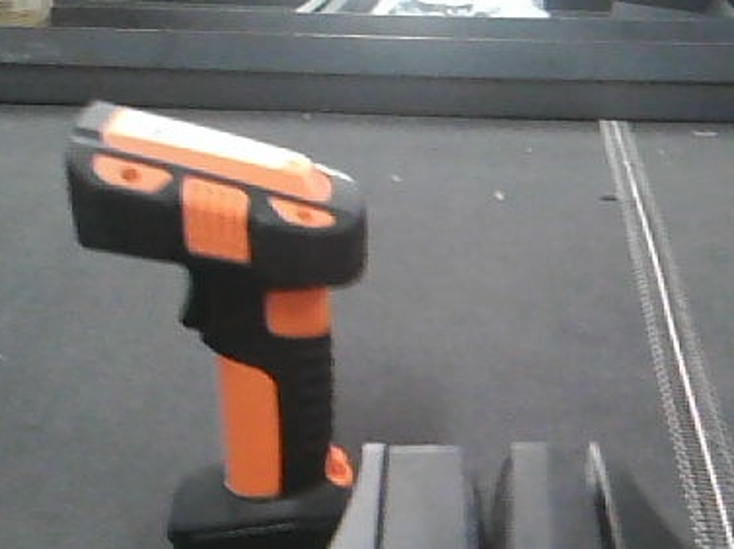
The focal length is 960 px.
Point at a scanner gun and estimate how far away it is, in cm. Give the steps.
Pixel: (242, 335)
Opposite edges: (205, 127), (269, 533)
Apparent size = sqrt((269 - 205)^2 + (533 - 127)^2) = 411 px
Real size ≈ 16.3 cm
Distance = focal length * real size / apparent size = 960 * 16.3 / 411 = 38.1 cm
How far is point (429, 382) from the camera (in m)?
0.53
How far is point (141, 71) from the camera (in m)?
0.96
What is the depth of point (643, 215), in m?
0.74
